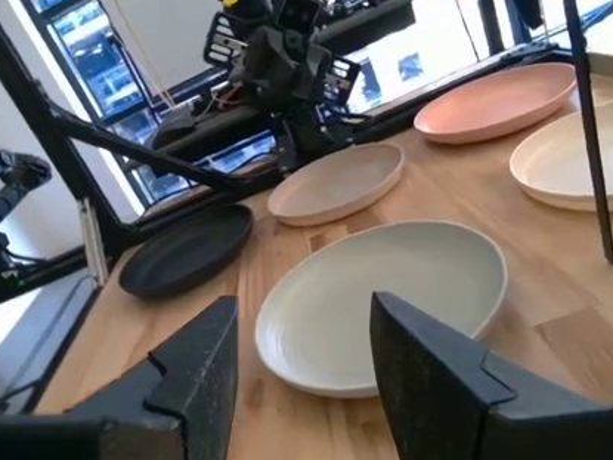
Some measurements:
From the look of it, point (19, 9) is 316 cm from the camera.
Comparing how far point (569, 77) and point (158, 102) are from the camera, the farther is point (158, 102).
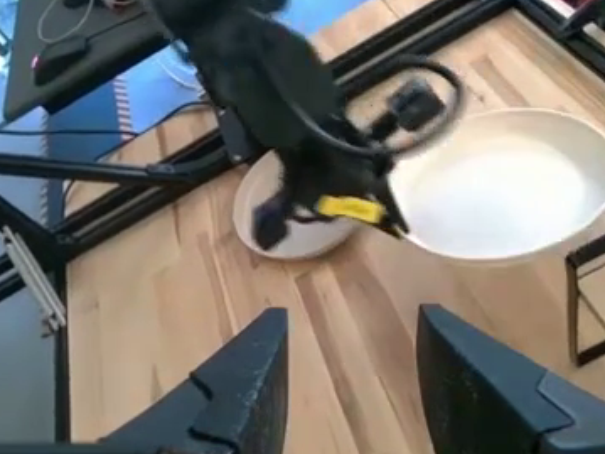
From the look of it, point (435, 39) is 74 cm from the camera.
Comparing how far point (270, 223) and point (31, 355) are from the camera, the farther is point (31, 355).
